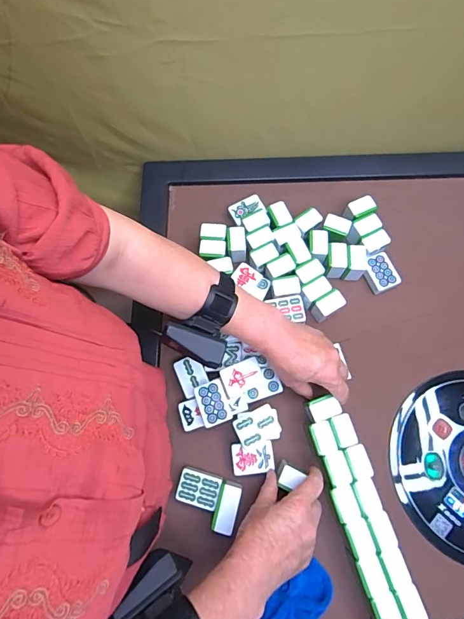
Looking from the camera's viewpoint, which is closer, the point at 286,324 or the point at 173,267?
the point at 173,267

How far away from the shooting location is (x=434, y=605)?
1.628ft

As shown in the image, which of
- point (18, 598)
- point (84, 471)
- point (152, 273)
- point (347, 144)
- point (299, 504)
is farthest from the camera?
point (347, 144)

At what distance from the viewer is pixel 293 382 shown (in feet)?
1.61

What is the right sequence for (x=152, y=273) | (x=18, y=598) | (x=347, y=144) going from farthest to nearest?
1. (x=347, y=144)
2. (x=152, y=273)
3. (x=18, y=598)

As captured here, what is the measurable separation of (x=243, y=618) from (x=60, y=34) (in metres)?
0.62

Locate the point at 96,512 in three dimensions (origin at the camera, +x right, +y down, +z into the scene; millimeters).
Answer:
(-91, 133, 276)

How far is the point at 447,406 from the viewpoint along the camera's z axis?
1.802ft

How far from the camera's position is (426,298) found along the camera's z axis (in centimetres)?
58.0

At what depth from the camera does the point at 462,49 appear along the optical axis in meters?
0.46

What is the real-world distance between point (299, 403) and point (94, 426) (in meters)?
0.34

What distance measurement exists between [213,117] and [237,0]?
0.17 metres

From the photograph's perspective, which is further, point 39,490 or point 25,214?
point 25,214

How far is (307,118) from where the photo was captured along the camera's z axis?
0.57 metres

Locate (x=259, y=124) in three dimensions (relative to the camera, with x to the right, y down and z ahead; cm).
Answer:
(4.2, -28.1, 57.1)

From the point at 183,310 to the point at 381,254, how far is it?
12.59 inches

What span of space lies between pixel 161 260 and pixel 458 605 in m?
0.53

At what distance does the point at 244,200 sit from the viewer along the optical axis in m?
0.60

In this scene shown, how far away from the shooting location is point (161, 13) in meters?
0.40

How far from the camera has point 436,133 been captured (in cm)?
59.0

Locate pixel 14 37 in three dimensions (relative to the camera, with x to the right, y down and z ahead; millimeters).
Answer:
(-246, -308, 418)

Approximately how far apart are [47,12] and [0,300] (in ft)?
1.17

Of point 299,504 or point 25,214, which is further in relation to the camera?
point 299,504
